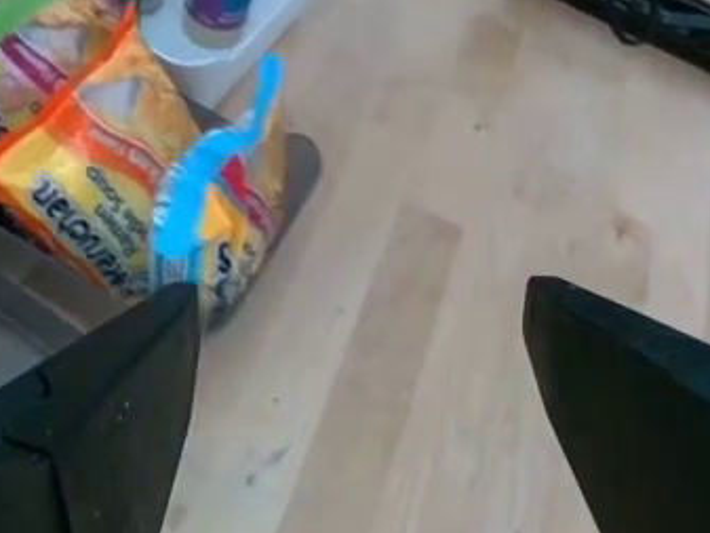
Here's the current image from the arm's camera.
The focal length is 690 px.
If a perception system reported the snack packet located at (70, 171)'s side relative to the gripper in the camera view with left and right swapped by a bug, which side would it report, left or right?
A) left
B) right
Answer: B) right
Should a stitched panorama frame go on the right or left edge to reveal more space on the side of the gripper opposite the snack packet located at (70, 171)?
A) right
B) left
Answer: A) right
